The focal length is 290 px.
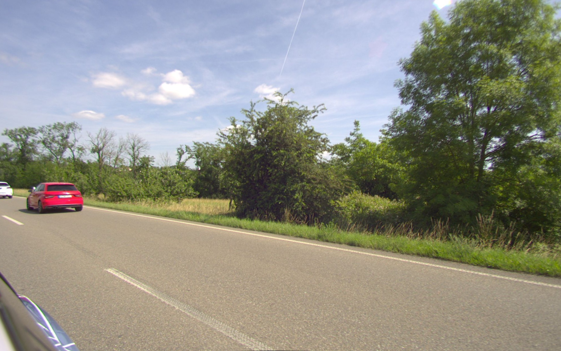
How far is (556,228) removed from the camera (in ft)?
35.1

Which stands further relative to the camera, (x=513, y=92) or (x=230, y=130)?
(x=230, y=130)

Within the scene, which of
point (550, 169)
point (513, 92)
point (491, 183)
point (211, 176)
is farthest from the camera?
point (211, 176)

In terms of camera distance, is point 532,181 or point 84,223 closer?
point 84,223

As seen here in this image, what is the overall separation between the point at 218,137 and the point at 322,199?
17.9ft

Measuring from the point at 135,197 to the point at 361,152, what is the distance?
18758 mm

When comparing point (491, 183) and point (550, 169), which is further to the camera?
point (491, 183)

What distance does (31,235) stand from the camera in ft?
26.5

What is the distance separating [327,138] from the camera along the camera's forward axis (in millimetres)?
12605

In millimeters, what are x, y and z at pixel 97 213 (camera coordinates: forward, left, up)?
(14110, 8631, -1839)

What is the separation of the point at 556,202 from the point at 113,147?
291 ft

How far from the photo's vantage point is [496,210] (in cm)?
1202

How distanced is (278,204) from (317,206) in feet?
5.67

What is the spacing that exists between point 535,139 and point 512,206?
3.04 meters

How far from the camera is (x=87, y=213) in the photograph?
1357 centimetres

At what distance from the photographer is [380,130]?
87.2ft

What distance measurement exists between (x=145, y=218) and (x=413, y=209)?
1192 centimetres

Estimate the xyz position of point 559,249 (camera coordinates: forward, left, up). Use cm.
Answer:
(1004, -977, -251)

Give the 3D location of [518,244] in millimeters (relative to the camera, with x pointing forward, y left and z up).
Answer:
(11236, -9344, -2605)

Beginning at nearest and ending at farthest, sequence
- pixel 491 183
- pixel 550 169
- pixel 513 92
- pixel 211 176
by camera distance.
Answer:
pixel 513 92
pixel 550 169
pixel 491 183
pixel 211 176

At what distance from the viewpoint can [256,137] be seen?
13.9m

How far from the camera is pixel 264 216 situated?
1310 centimetres

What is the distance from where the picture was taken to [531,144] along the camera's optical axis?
38.9ft
